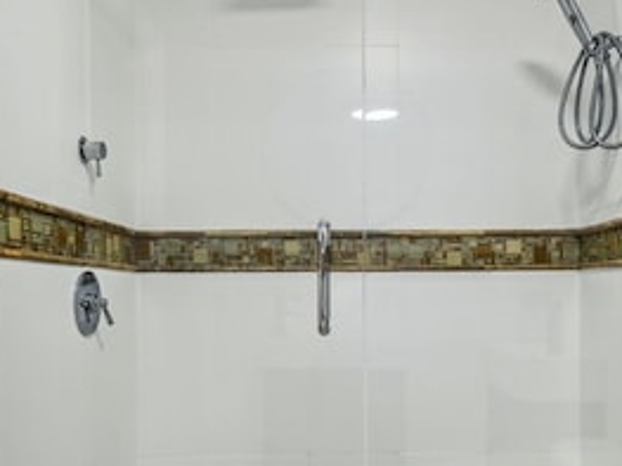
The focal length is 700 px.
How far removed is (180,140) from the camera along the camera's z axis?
83.4 inches

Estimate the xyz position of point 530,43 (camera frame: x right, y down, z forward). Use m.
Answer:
(0.64, -0.54, 2.07)

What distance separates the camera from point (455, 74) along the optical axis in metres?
2.07

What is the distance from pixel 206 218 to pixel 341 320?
0.50 meters

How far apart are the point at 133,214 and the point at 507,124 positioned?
1.12 meters

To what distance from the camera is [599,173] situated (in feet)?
6.33

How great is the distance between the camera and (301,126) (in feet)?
6.71

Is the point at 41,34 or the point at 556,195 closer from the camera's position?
the point at 41,34

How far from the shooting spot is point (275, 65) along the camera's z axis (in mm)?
2088

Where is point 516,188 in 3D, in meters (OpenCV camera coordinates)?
(0.61, -0.13, 2.05)

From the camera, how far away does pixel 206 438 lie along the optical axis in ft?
6.58

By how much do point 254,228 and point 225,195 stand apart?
0.13m

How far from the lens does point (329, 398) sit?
194cm

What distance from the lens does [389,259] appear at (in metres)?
2.01

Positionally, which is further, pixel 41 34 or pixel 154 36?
pixel 154 36

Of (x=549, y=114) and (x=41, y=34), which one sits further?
(x=549, y=114)

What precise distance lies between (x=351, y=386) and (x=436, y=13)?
110cm

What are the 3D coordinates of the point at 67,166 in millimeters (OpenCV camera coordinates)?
(-582, -152, 1776)

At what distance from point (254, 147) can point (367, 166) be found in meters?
0.33

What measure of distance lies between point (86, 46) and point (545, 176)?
130cm

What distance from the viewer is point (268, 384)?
1.99 meters
